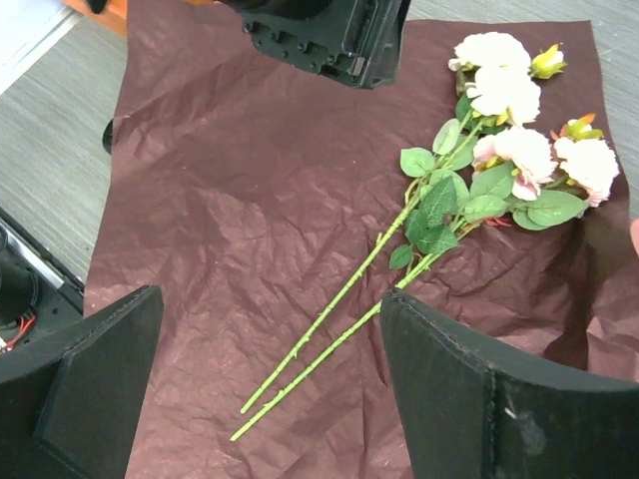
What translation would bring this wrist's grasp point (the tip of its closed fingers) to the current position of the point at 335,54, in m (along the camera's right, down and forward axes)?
(0.026, -0.112, 0.068)

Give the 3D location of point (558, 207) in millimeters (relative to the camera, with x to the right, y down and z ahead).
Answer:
(221, -30, 424)

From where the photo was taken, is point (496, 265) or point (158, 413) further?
point (496, 265)

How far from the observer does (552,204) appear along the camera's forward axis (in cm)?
42.5

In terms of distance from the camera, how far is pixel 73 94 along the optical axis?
49.9cm

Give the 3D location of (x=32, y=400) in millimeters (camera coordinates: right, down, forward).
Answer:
(-48, 27, 67)

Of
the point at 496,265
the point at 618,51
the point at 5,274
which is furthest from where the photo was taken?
the point at 618,51

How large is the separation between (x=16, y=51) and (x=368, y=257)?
20.95 inches

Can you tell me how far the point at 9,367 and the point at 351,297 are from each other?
36.1 cm

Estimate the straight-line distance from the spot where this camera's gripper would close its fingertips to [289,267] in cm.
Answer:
28.3

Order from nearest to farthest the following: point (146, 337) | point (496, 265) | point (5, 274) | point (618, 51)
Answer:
1. point (146, 337)
2. point (5, 274)
3. point (496, 265)
4. point (618, 51)

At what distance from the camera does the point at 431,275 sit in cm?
43.3

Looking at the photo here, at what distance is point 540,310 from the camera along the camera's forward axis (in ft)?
1.303

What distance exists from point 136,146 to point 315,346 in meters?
0.282

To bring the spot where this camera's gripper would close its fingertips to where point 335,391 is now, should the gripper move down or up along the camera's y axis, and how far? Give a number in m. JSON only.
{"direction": "down", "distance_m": 0.118}

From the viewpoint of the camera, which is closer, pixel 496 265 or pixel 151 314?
pixel 151 314

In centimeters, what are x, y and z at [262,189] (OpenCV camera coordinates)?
(-6.1, -5.3, 45.2)

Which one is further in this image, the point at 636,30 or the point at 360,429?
the point at 636,30

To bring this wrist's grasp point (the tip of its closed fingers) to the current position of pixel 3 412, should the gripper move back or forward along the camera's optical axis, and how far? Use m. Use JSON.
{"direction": "back", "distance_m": 0.088}

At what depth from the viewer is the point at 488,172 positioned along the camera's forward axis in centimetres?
43.2

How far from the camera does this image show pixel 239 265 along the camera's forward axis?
1.399 feet

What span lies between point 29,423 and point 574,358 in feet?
1.186

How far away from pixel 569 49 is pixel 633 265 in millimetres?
307

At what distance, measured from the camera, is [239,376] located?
39.8 centimetres

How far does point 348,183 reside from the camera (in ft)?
1.513

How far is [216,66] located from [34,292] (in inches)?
11.95

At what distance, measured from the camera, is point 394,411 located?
380mm
